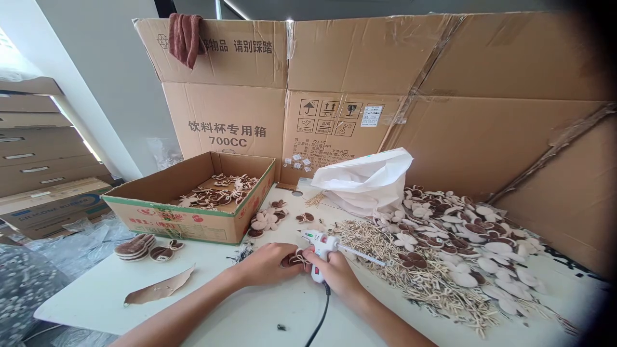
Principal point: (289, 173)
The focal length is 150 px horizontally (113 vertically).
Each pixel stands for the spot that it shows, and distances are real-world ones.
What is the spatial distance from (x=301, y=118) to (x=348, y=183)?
351 millimetres

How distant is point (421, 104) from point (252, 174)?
2.297ft

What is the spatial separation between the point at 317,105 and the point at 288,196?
0.47 meters

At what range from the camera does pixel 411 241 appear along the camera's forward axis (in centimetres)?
43.4

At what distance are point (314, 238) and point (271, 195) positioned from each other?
0.33 m

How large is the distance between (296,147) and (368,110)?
0.29m

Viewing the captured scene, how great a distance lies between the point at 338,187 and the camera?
1.697ft

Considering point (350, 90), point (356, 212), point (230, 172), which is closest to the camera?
point (350, 90)

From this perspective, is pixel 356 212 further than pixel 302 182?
No

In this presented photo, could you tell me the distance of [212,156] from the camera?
678 mm

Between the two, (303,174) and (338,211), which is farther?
(303,174)

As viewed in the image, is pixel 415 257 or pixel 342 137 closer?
pixel 415 257

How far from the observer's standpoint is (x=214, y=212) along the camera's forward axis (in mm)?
319

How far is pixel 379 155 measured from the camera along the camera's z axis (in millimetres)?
423

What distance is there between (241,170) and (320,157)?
37.5 centimetres

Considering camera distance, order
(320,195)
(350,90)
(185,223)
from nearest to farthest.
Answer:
(185,223) → (350,90) → (320,195)

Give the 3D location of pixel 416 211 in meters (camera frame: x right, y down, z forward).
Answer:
(0.452, 0.179, 0.543)

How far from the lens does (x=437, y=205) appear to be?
0.57 metres

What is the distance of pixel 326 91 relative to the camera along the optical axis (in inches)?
19.55

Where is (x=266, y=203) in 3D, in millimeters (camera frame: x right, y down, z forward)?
(-87, 152, 580)

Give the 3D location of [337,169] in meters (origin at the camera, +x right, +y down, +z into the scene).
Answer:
(0.191, -0.023, 0.615)

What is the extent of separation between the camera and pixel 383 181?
39.0cm

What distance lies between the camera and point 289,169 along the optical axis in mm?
705
